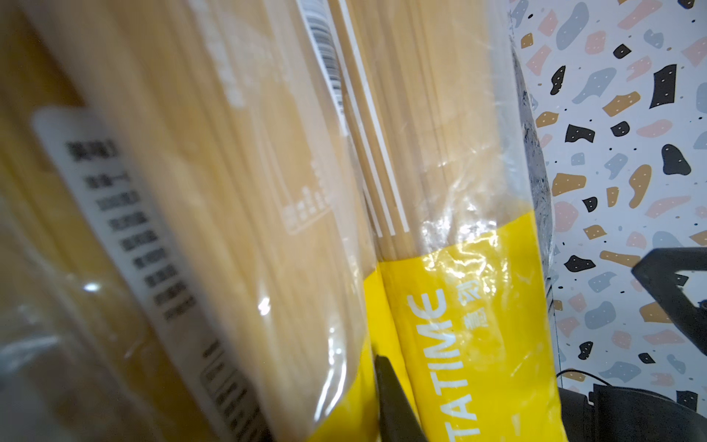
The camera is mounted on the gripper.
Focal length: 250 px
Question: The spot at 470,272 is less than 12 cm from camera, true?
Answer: Yes

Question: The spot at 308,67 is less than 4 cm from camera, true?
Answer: No

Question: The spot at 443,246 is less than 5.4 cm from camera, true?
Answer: No

